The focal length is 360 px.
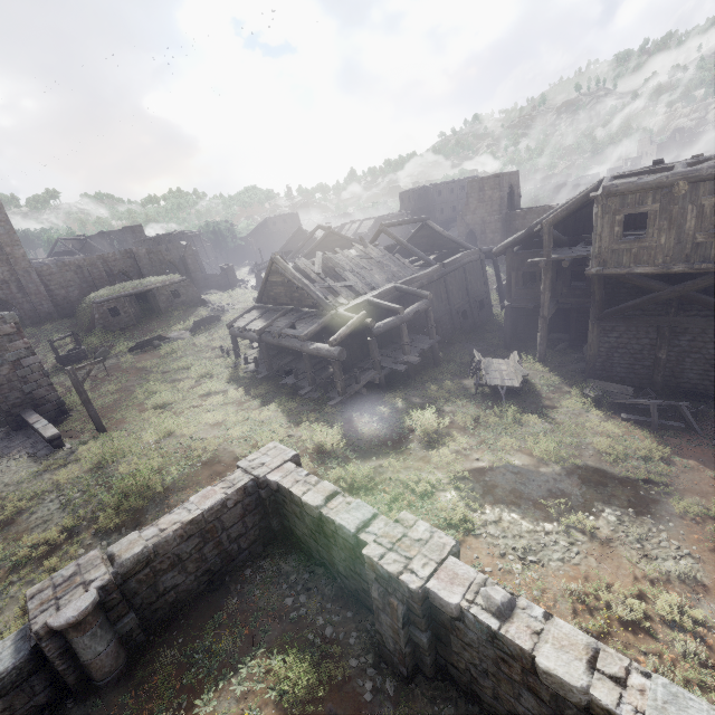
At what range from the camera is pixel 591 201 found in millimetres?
18812

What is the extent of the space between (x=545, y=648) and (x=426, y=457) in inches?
323

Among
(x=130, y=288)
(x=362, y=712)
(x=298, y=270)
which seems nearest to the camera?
(x=362, y=712)

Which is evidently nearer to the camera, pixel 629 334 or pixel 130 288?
pixel 629 334

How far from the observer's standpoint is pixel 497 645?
531cm

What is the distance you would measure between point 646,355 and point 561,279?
5581 mm

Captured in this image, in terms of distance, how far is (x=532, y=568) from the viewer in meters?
8.70

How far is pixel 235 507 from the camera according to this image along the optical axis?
9.19 m

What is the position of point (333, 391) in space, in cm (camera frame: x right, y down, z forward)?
(-119, 169, 1769)

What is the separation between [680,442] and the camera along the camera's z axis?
40.7 feet

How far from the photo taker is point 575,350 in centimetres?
2095

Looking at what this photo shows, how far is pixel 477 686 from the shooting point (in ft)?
20.0

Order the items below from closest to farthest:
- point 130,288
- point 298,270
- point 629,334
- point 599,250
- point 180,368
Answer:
point 599,250 < point 629,334 < point 298,270 < point 180,368 < point 130,288

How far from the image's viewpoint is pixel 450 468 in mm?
12281

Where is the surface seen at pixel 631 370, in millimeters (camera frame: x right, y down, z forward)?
(12659, 593, 16500)

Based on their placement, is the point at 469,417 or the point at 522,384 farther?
the point at 522,384

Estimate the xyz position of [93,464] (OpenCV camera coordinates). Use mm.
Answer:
(-9798, 3957, 13258)

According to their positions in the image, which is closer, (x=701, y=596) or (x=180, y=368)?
(x=701, y=596)

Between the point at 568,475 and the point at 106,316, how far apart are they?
34.7 meters

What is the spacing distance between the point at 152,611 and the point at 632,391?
1825cm

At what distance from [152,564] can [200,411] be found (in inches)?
438

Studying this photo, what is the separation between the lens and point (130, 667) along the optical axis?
7402 mm

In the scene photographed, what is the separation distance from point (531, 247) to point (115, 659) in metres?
24.5
